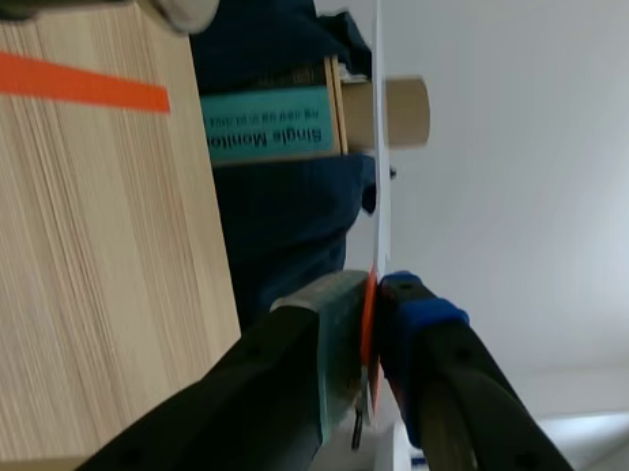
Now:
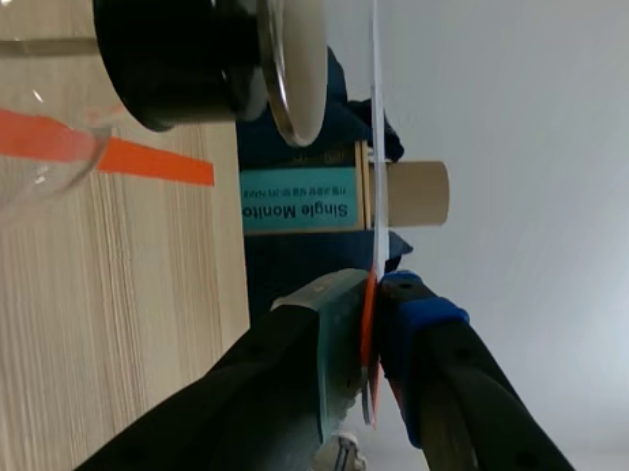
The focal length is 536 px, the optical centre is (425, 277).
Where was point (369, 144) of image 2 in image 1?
[340, 63]
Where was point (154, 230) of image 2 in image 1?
[102, 163]
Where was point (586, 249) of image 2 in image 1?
[580, 167]
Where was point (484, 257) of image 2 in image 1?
[475, 180]
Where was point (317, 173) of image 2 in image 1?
[286, 95]
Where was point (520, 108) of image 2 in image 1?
[507, 16]
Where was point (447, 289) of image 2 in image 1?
[439, 214]
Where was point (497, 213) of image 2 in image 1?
[487, 132]
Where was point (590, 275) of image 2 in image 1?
[585, 193]
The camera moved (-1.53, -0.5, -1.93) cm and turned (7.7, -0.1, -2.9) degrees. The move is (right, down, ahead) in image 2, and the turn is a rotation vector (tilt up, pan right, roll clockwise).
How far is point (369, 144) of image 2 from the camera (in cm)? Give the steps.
Same point in image 1: (340, 63)
Lens distortion: small
Without the rotation = (340, 63) rotated by (-7.7, 0.1, 2.9) degrees = (353, 139)
Disparity in x = 353 - 369 = -16 px
Pixels from centre = 353 - 425 = -72 px
Depth = (focal length * move right - pixels from centre * move ahead) / disparity = (536 * (-1.53) - (-72) * (-1.93)) / (-16) = (-820.08 - 138.96) / (-16) = -959.04 / (-16) = 59.9 cm
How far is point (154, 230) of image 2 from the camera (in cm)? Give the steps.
Same point in image 1: (102, 163)
Lens distortion: small
Without the rotation = (102, 163) rotated by (-7.7, 0.1, 2.9) degrees = (114, 221)
Disparity in x = 114 - 154 = -40 px
Pixels from centre = 114 - 425 = -311 px
Depth = (focal length * move right - pixels from centre * move ahead) / disparity = (536 * (-1.53) - (-311) * (-1.93)) / (-40) = (-820.08 - 600.23) / (-40) = -1420.31 / (-40) = 35.5 cm
